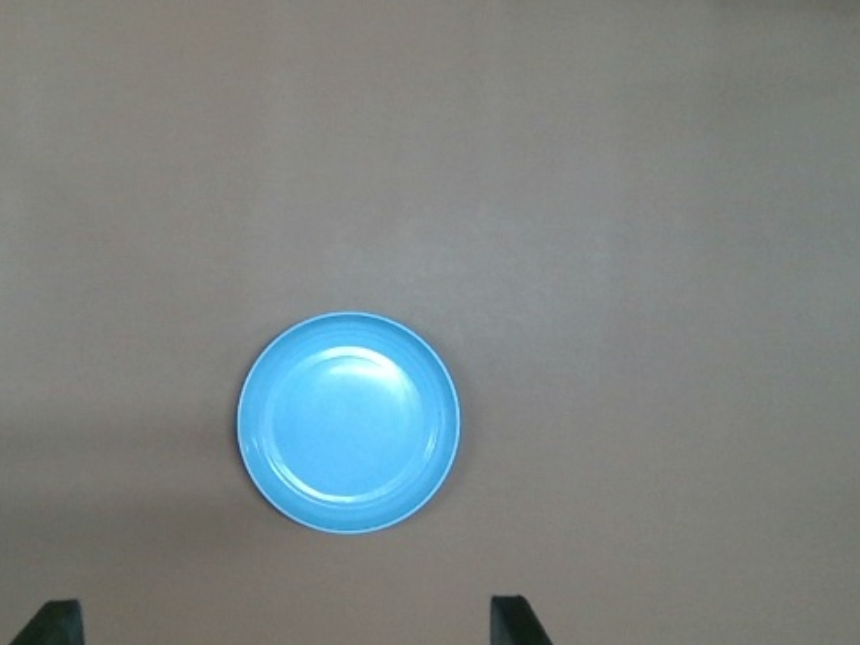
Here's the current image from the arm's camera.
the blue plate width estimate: 7.7 in
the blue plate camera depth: 24.9 in
